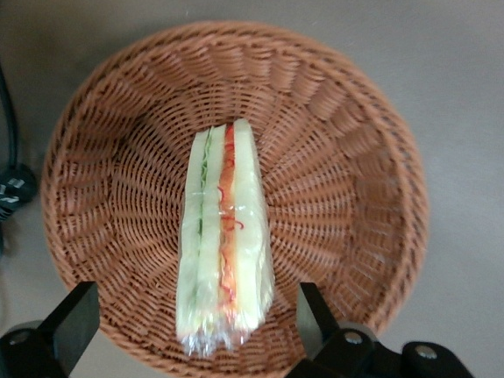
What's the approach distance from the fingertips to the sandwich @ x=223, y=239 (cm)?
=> Approximately 4.8 centimeters.
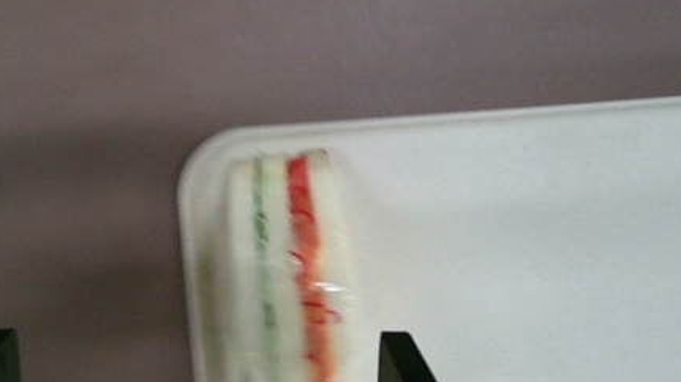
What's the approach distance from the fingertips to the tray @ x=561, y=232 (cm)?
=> Approximately 14.9 centimeters.
